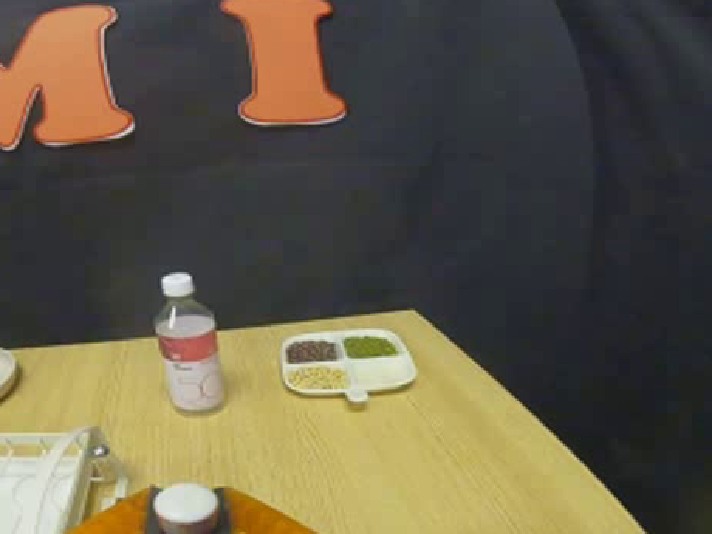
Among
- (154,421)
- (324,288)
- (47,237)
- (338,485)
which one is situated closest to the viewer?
(338,485)

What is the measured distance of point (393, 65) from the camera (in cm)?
72.7

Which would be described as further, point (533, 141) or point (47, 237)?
point (533, 141)

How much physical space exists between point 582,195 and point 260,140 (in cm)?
59.0

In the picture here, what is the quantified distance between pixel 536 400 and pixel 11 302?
3.374 feet

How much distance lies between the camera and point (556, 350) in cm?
97.7

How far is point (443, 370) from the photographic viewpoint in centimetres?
64.5

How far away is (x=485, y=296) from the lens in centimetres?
90.2

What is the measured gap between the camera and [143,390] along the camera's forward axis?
0.569 m

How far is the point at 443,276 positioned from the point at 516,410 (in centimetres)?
36.1

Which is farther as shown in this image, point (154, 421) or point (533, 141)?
point (533, 141)

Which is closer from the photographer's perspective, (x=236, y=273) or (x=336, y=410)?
(x=336, y=410)

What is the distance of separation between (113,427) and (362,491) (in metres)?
0.285

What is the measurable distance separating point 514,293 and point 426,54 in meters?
0.484

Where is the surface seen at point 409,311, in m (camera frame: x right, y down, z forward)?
(0.092, 0.083, 0.850)

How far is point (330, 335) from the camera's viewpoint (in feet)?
2.354

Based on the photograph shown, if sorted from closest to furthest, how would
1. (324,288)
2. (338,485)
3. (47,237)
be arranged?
1. (338,485)
2. (47,237)
3. (324,288)

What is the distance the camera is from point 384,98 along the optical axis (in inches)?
29.13

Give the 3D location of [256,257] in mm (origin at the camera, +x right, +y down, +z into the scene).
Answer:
(-153, -17, 773)

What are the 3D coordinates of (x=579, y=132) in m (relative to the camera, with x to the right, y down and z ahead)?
(0.429, -0.279, 0.838)

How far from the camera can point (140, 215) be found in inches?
27.47

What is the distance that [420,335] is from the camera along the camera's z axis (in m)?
0.755

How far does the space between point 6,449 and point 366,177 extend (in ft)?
2.126
